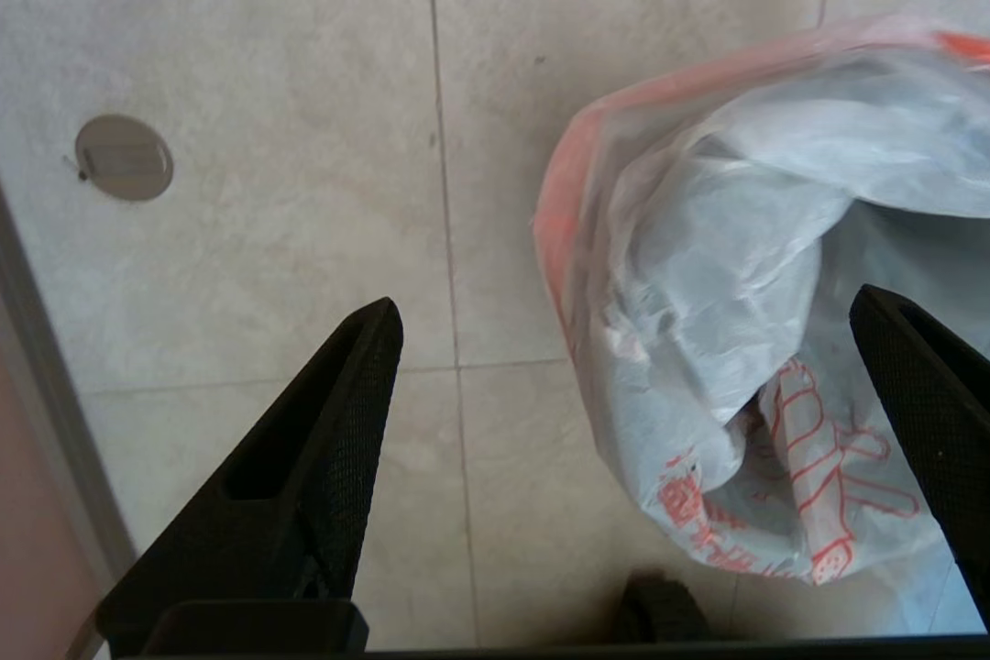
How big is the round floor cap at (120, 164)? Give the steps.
Real span ≈ 6.1 cm
Edge pixels: (106, 194), (142, 122)
Span in the image = sqrt((142 - 106)^2 + (194 - 122)^2) = 80 px
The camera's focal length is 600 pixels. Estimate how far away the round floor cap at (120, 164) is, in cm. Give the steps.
Distance = focal length * real span / span in the image = 600 * 6.1 / 80 = 45.8 cm
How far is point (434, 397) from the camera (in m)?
0.539
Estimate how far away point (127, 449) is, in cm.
51.1
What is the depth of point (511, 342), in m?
0.532
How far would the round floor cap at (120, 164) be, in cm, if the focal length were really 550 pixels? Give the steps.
Distance = focal length * real span / span in the image = 550 * 6.1 / 80 = 41.9 cm
